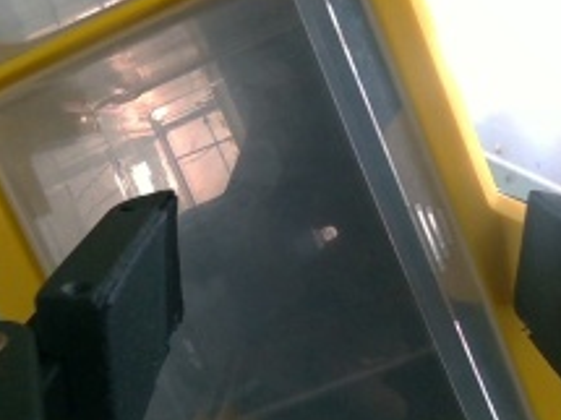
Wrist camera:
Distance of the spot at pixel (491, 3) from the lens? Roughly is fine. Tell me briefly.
Maybe 63 in.
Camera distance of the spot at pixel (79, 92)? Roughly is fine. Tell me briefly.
Roughly 5 in from the viewpoint.
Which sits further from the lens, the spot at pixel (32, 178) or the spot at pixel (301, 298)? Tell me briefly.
That's the spot at pixel (32, 178).
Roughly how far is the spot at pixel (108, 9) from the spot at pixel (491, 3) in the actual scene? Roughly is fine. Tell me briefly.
Around 67 in.
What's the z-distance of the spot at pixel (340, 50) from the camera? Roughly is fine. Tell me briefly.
It's roughly 4 in from the lens.
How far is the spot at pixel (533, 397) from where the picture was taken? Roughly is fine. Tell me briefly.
Roughly 4 in.
